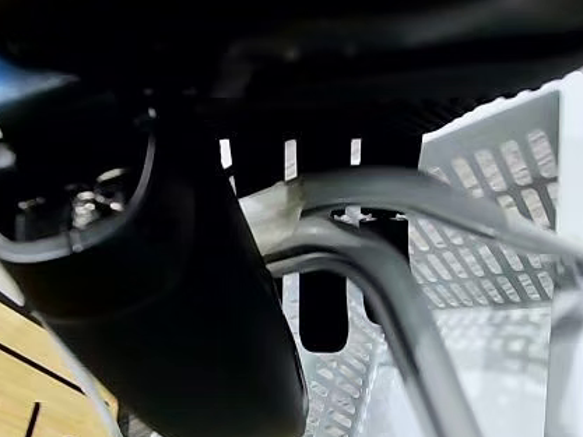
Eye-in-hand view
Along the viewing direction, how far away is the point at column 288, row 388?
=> ~81 mm
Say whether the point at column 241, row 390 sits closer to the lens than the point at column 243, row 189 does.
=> yes
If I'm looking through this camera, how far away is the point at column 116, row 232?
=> ~56 mm
